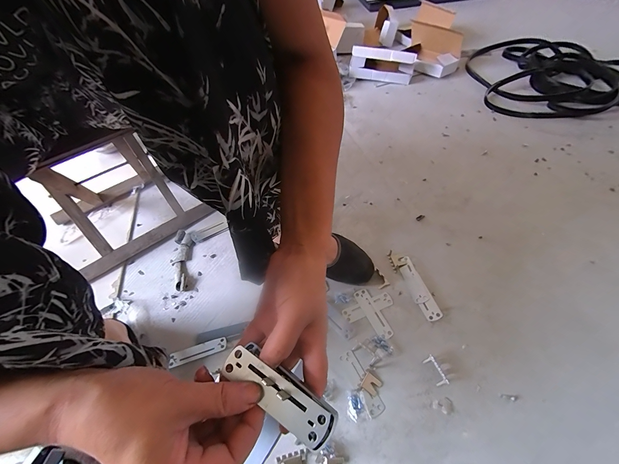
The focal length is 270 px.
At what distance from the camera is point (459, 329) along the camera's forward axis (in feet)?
1.477

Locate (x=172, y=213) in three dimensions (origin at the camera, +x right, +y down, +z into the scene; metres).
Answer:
(-0.343, -0.045, 0.664)

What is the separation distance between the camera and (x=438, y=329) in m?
0.456

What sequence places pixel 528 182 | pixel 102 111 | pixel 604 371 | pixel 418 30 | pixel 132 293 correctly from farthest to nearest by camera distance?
1. pixel 418 30
2. pixel 528 182
3. pixel 132 293
4. pixel 604 371
5. pixel 102 111

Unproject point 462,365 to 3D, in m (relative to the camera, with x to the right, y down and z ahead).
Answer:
(0.243, 0.212, 0.422)

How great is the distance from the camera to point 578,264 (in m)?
0.511

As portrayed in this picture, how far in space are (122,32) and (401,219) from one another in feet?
1.820

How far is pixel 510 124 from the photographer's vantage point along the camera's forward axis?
2.591 ft

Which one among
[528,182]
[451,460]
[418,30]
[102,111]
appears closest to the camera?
[102,111]

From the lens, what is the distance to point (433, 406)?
1.290ft

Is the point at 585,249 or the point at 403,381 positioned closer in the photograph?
the point at 403,381

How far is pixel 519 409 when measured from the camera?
38.2 centimetres

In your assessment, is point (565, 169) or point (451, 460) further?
point (565, 169)

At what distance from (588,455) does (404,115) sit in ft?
2.790

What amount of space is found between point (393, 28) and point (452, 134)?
0.692 meters

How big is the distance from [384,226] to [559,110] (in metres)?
0.706

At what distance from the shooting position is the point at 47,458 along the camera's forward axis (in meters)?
0.362

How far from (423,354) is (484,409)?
0.101 metres

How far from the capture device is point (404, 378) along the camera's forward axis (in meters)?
0.417

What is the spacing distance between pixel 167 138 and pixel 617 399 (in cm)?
66.6

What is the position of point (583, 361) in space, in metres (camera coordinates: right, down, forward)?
(0.419, 0.199, 0.405)

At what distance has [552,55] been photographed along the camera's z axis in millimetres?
994

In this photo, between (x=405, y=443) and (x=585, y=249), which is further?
(x=585, y=249)
